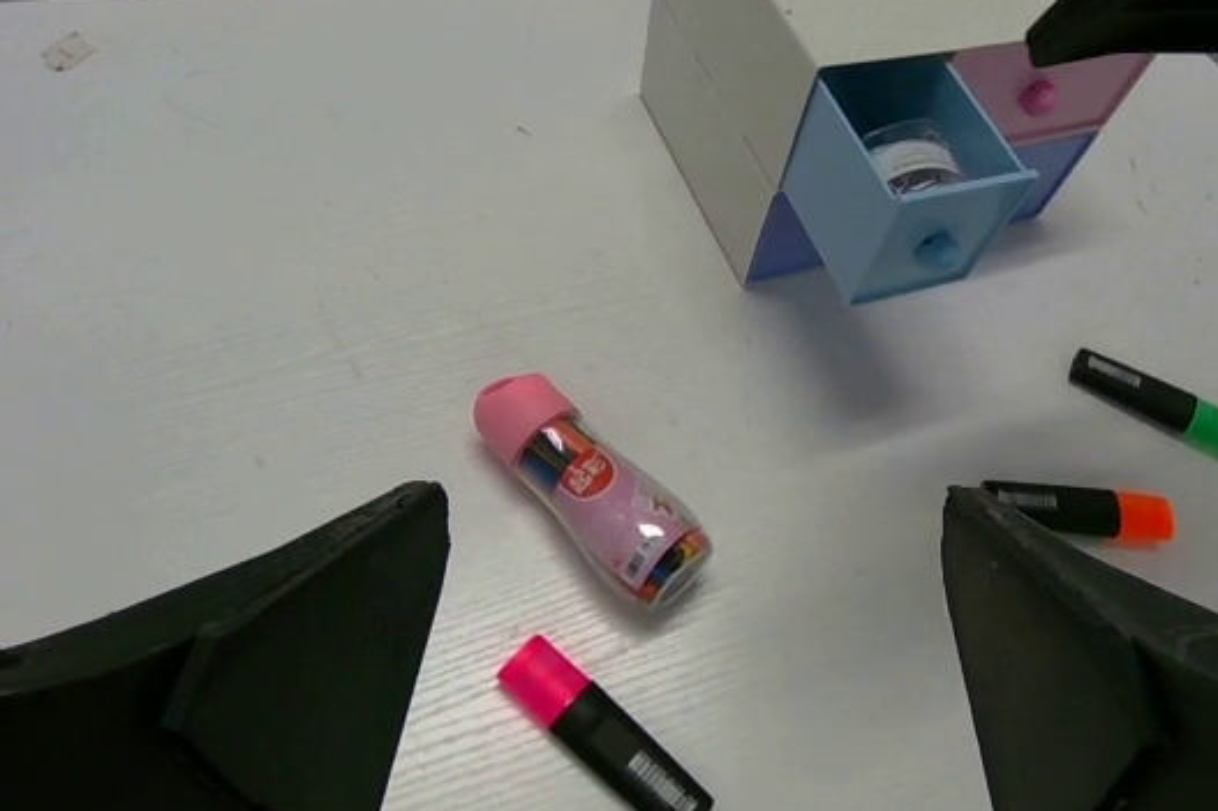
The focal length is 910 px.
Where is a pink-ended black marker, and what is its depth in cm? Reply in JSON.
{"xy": [551, 689], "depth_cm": 38.3}
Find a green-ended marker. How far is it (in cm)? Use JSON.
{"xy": [1209, 428], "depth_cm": 52.9}
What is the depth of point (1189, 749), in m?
0.069
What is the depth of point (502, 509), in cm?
43.6
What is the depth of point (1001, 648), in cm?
11.6
